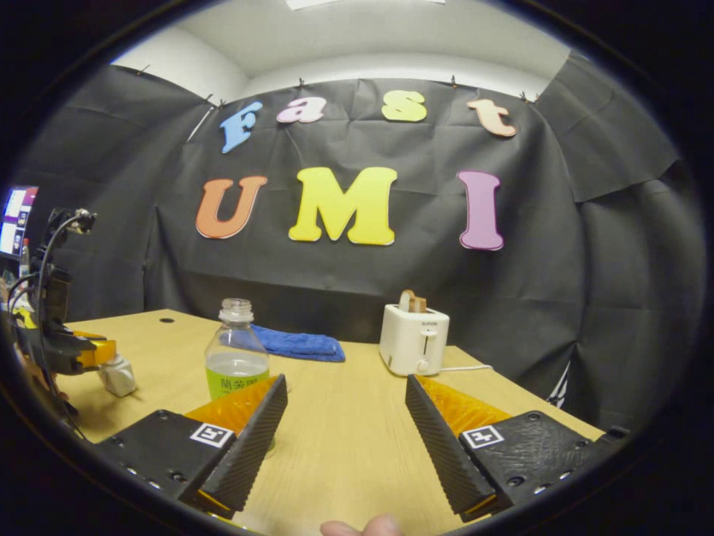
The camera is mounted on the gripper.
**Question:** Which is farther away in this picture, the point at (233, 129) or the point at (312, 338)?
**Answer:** The point at (233, 129)

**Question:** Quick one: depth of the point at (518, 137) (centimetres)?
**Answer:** ~66.7cm

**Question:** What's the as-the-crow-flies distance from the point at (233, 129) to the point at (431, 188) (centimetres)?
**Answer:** ~106.7cm

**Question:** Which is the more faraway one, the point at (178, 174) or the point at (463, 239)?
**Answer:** The point at (178, 174)

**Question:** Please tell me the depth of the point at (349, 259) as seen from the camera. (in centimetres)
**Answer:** ~73.5cm

